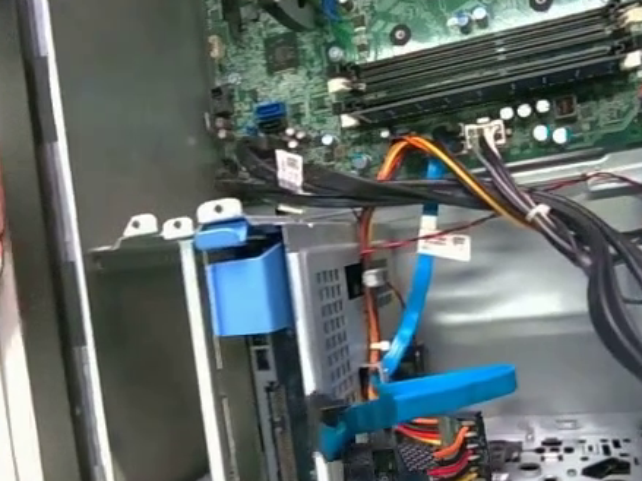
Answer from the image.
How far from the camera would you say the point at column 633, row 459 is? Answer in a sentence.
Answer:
From where the picture was taken, the point at column 633, row 459 is about 0.267 m away.
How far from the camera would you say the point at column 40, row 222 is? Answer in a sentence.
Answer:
From where the picture was taken, the point at column 40, row 222 is about 0.216 m away.
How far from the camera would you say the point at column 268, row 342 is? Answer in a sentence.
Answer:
From where the picture was taken, the point at column 268, row 342 is about 0.206 m away.
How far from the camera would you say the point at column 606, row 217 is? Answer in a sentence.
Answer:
From where the picture was taken, the point at column 606, row 217 is about 0.301 m away.
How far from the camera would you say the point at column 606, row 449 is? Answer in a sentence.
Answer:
From where the picture was taken, the point at column 606, row 449 is about 0.283 m away.
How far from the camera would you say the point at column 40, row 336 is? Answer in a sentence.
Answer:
From where the picture was taken, the point at column 40, row 336 is about 0.218 m away.
